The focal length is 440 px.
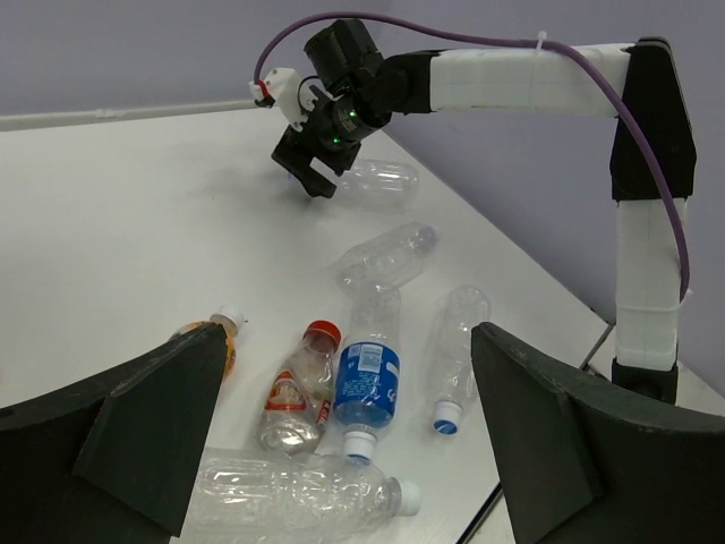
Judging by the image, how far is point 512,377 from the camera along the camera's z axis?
10.9cm

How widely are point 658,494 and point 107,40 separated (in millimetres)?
745

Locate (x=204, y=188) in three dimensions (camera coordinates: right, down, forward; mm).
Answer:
(-224, -125, 614)

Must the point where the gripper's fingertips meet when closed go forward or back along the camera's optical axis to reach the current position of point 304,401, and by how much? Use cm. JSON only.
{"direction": "forward", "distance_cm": 25.4}

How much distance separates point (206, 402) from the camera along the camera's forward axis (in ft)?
0.43

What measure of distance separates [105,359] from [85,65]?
0.43 meters

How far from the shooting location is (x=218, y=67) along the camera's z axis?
28.90 inches

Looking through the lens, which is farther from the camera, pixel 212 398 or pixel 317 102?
pixel 317 102

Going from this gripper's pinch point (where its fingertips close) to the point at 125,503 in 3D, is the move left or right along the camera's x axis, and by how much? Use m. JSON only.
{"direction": "left", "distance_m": 0.042}

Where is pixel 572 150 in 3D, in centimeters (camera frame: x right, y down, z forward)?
(35.5, -22.0, 75.5)

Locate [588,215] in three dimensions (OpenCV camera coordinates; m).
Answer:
(0.390, -0.109, 0.771)

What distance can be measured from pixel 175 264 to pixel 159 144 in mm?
237

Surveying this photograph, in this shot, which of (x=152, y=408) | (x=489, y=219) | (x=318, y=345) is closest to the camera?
(x=152, y=408)

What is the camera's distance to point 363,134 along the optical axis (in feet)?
1.73

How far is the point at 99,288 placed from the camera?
1.488ft

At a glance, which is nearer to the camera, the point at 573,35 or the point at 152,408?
the point at 152,408

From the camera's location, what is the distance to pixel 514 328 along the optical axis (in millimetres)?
661

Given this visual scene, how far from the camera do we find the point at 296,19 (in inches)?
30.24

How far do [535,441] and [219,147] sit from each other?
69.2cm

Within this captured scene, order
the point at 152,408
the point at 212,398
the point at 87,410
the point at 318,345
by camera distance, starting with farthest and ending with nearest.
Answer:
the point at 318,345 > the point at 212,398 > the point at 152,408 > the point at 87,410

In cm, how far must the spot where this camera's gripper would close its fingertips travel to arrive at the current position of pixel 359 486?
29.5

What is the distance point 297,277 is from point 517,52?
0.35 metres

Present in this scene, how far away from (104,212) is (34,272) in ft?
0.37

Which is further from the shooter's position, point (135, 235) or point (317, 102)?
point (317, 102)

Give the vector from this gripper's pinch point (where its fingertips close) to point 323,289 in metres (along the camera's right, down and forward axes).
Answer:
(-0.048, -0.002, 0.419)

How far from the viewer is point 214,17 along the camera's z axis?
26.27 inches

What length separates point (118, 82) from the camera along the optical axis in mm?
641
